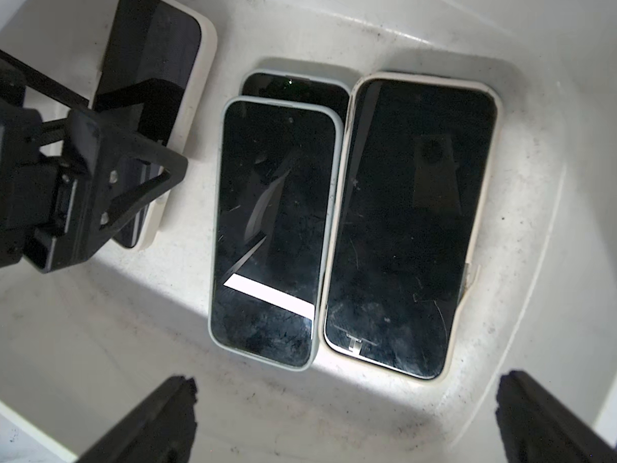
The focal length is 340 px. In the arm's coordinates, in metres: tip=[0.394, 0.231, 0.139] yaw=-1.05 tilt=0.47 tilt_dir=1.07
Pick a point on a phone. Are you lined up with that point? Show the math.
Phone: pixel (282, 138)
Going straight down, the gripper lands at: (391, 283)
Offset right in the image: about -0.065 m
Offset up in the image: about 0.076 m
Image right, in the arm's axes = (cos(yaw), sin(yaw)) = (cos(-1.05), sin(-1.05)) = (0.498, -0.867)
Image up, in the arm's axes = (-sin(yaw), cos(yaw)) = (0.867, 0.498)
Move = offset right * image right + offset up * image up = -0.065 * (0.498, -0.867) + 0.076 * (0.867, 0.498) = (0.034, 0.094) m
Target = tip + move = (0.394, 0.231) + (0.034, 0.094) = (0.428, 0.325) m
Distance to move = sqrt(0.034^2 + 0.094^2) = 0.100 m
Lined up (within 0.02 m)? 0.100 >= 0.02, so no
